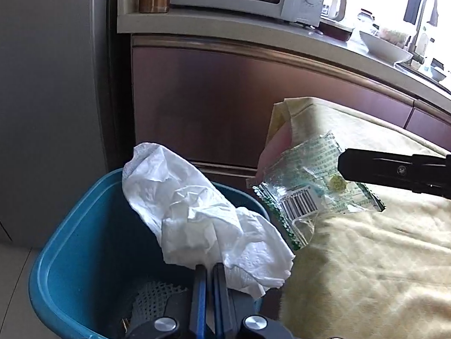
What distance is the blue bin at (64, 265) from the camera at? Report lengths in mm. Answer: 221 millimeters.
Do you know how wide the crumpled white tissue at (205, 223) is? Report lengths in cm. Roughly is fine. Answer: 4 centimeters.
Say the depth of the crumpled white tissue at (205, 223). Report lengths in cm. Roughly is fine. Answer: 11 centimeters.
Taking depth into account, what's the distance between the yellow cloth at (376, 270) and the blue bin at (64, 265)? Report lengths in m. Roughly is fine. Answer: 0.27 meters.
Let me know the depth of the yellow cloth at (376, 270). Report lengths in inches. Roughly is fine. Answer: 6 inches.
